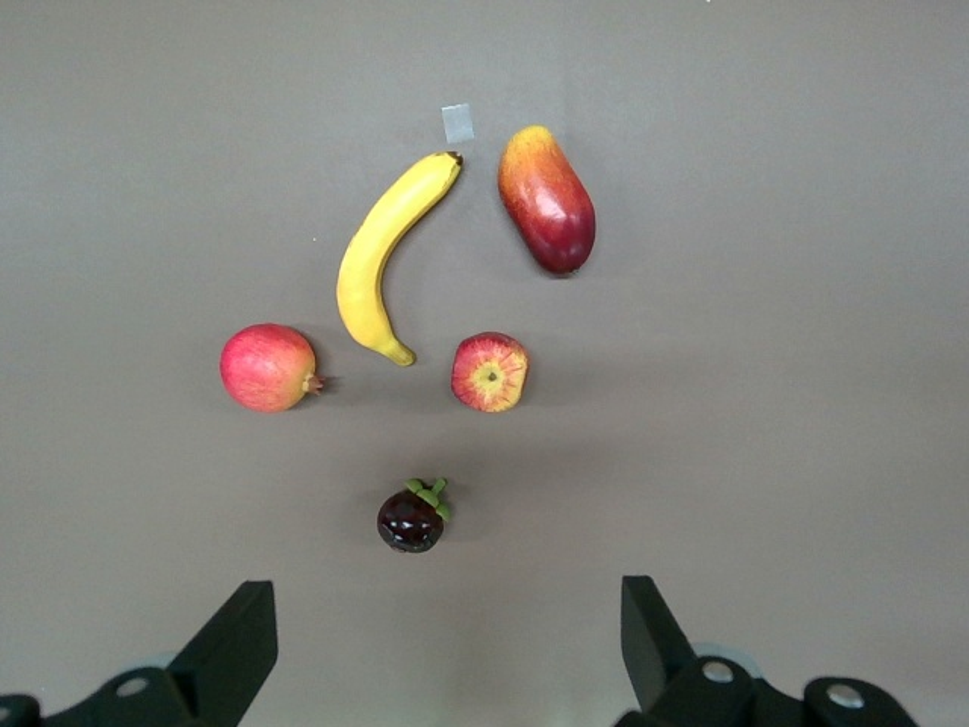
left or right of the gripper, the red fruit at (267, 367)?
left
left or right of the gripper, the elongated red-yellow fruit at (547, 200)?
right
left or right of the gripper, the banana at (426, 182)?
left
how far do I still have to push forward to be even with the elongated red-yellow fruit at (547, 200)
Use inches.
12.4 in
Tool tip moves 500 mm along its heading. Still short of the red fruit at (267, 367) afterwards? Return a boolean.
false
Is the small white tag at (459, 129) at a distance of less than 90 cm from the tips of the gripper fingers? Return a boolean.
true
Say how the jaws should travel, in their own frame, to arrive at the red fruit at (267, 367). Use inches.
left by 6.9 in, up by 1.4 in, forward by 12.9 in
